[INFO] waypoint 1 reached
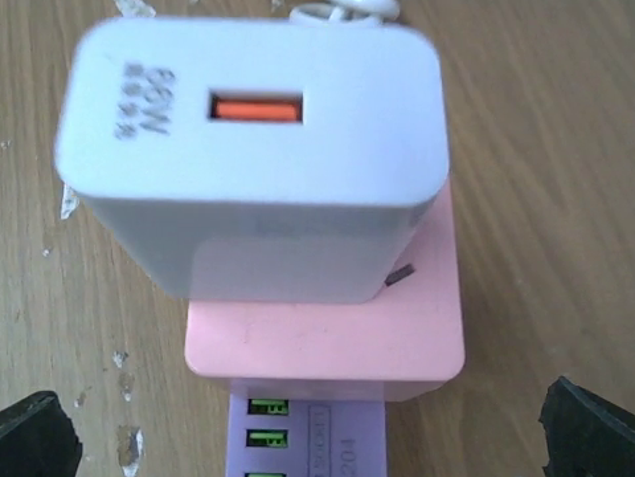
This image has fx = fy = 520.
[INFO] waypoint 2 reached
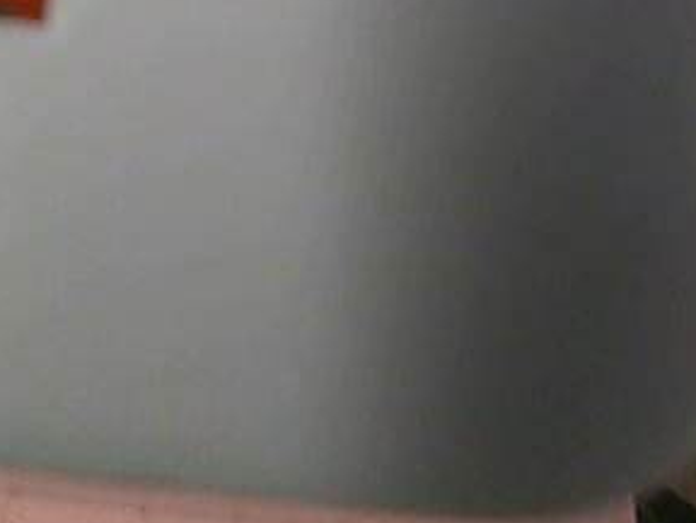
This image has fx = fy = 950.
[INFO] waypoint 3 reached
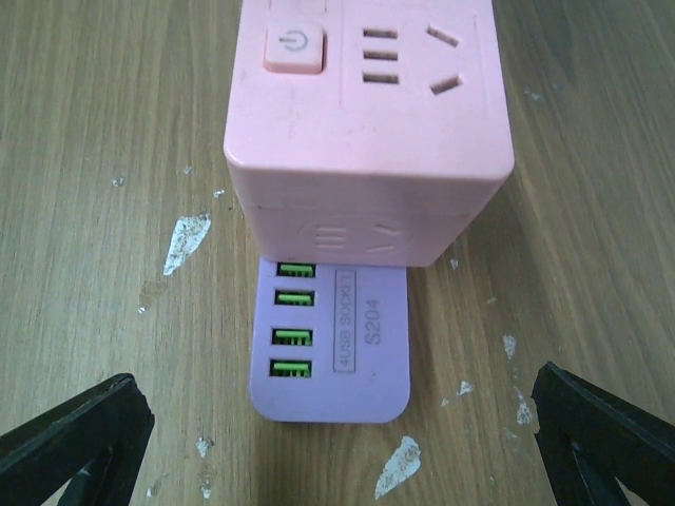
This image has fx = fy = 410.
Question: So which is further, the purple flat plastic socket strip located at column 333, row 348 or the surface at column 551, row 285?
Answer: The surface at column 551, row 285 lies farther out.

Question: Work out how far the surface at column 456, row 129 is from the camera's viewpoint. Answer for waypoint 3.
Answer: 8.5 cm.

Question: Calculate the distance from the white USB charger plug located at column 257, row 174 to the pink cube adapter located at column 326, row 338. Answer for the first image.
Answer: About 5.3 cm apart.

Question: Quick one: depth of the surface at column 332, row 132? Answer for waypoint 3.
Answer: Estimated at 8.2 cm.

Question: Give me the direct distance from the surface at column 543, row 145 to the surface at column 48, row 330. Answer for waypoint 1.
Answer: It comes to 22.1 cm.

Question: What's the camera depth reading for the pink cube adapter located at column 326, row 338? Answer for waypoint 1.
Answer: It's 10.8 cm away.

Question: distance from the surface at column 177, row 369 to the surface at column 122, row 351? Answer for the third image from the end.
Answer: It's about 2.2 cm.

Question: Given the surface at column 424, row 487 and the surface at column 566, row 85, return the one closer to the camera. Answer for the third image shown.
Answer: The surface at column 424, row 487 is nearer the lens.

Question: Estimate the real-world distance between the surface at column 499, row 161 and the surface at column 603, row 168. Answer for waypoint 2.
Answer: About 0.3 cm, straight-line.

